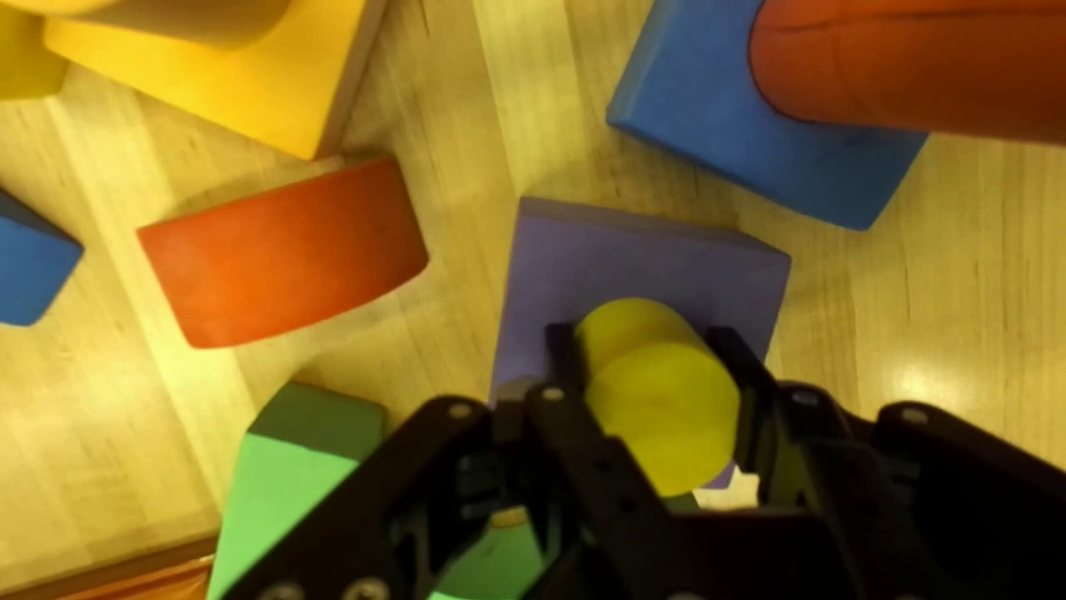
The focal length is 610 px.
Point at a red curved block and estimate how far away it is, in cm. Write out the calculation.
Pixel: (271, 261)
Endpoints: (267, 191), (306, 325)
Size in the image = √((306 - 267)² + (325 - 191)²) = 140 px
Actual size ≈ 3.7 cm
Distance from the camera = focal length × actual size / size in the image = 610 × 3.7 / 140 = 16.1 cm
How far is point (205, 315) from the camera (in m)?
0.17
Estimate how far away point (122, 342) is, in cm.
20.8
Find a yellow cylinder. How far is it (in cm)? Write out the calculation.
Pixel: (660, 392)
Endpoints: (593, 312), (721, 469)
Size in the image = √((721 - 593)² + (469 - 312)²) = 203 px
Actual size ≈ 5.1 cm
Distance from the camera = focal length × actual size / size in the image = 610 × 5.1 / 203 = 15.3 cm
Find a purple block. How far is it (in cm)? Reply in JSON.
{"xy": [594, 255], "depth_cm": 16.7}
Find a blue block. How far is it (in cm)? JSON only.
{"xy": [827, 169], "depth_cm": 16.2}
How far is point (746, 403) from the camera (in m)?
0.14
